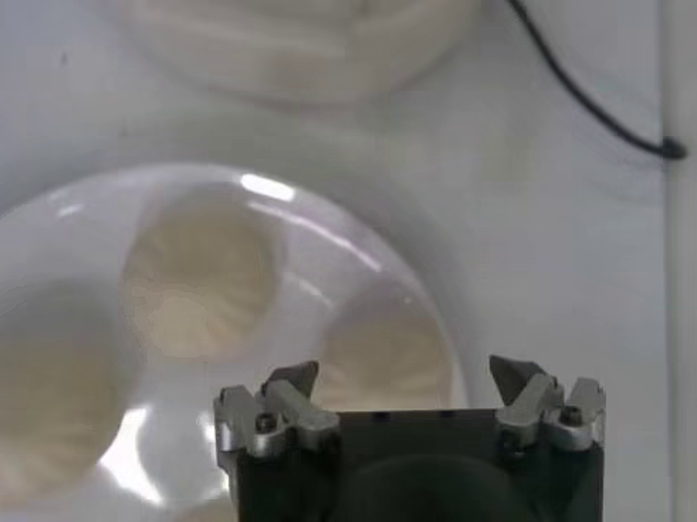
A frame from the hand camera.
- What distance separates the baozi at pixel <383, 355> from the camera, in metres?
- 0.288 metres
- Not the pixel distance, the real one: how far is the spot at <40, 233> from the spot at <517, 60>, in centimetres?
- 33.5 centimetres
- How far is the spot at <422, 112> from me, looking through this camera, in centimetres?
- 33.2 centimetres
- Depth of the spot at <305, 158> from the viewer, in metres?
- 0.316 metres
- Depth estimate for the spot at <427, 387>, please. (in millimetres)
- 285 millimetres
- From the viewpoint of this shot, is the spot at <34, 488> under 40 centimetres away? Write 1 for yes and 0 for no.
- 1
